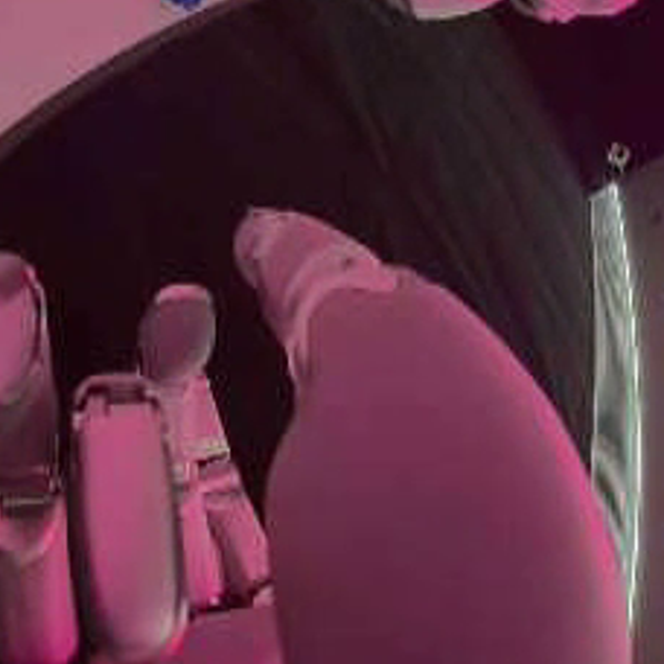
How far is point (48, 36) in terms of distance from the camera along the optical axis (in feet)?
0.494

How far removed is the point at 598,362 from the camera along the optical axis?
2.099 m

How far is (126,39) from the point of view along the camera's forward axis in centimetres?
21.9

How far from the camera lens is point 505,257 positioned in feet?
4.343

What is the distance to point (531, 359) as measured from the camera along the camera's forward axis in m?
1.360

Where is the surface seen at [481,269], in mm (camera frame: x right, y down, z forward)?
(461, -158, 1173)

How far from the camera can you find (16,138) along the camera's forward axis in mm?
182

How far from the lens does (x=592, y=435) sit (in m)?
1.868

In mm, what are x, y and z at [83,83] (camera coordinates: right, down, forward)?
(-160, -137, 211)

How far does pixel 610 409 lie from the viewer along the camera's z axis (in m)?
1.931

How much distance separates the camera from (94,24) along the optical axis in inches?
7.04

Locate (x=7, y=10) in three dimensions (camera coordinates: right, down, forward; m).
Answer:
(-0.135, -0.117, 0.113)
